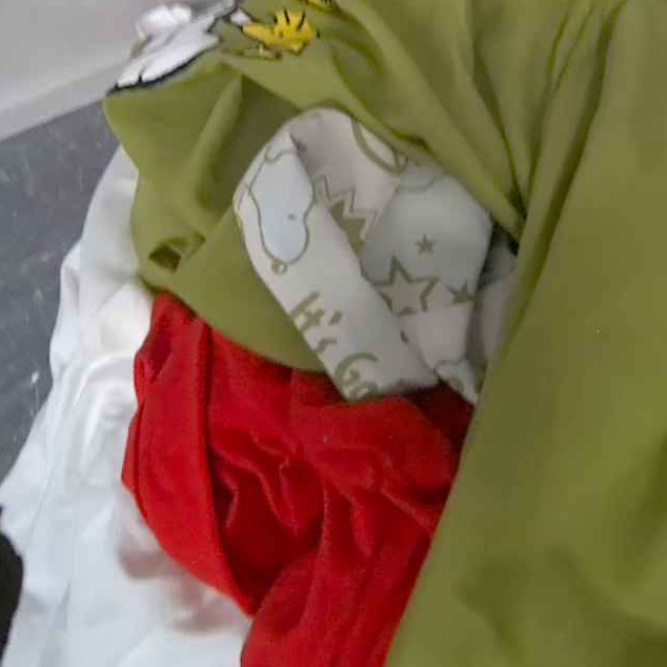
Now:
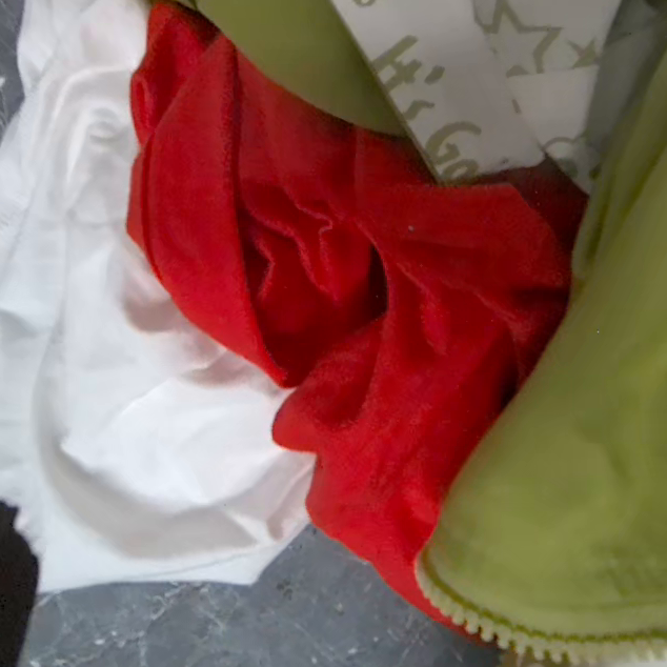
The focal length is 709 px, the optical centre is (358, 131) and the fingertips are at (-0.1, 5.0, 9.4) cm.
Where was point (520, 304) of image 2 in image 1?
[425, 501]
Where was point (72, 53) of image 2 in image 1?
[92, 343]
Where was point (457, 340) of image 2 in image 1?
[382, 543]
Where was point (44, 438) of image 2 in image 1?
out of view
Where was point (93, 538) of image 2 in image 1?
out of view
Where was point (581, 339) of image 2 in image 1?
[459, 516]
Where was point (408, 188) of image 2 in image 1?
[323, 409]
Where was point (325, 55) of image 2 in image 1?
[260, 313]
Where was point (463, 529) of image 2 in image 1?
out of view
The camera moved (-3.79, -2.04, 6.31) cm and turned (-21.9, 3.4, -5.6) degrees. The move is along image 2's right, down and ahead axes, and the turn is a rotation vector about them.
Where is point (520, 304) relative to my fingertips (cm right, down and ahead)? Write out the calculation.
In image 1: (425, 501)
Lens distortion: small
Corrected for the turn = (425, 501) rotated by (21.9, -3.4, 5.6) degrees = (357, 203)
Shift in x = 357 - 520 = -163 px
Pixels from centre = 357 - 358 = -1 px
Depth = (focal length * move right - pixels from centre * move ahead) / shift = (709 * (-3.79) - (-1) * 6.31) / (-163) = (-2687.11 - (-6.31)) / (-163) = -2680.8 / (-163) = 16.4 cm
Right of the camera: about 3.8 cm
Down from the camera: about 3.8 cm
Offset = (right, down, depth) - fingertips = (3.8, 3.8, 16.4) - (-0.1, 5.0, 9.4) = (3.9, -1.2, 7.0) cm
If I closed now, would that point be between the fingertips? no
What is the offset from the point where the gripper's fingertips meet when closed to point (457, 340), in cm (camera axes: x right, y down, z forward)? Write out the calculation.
In image 1: (382, 543)
Lens distortion: small
Corrected for the turn = (382, 543) rotated by (21.9, -3.4, 5.6) degrees = (316, 233)
Shift in x = 316 - 457 = -141 px
Pixels from centre = 316 - 358 = -42 px
Depth = (focal length * move right - pixels from centre * move ahead) / shift = (709 * (-3.79) - (-42) * 6.31) / (-141) = (-2687.11 - (-265.02)) / (-141) = -2422.09 / (-141) = 17.2 cm
Right of the camera: about 2.4 cm
Down from the camera: about 4.7 cm
Offset = (right, down, depth) - fingertips = (2.4, 4.7, 17.2) - (-0.1, 5.0, 9.4) = (2.5, -0.3, 7.8) cm
If I closed now, would that point be between the fingertips? no
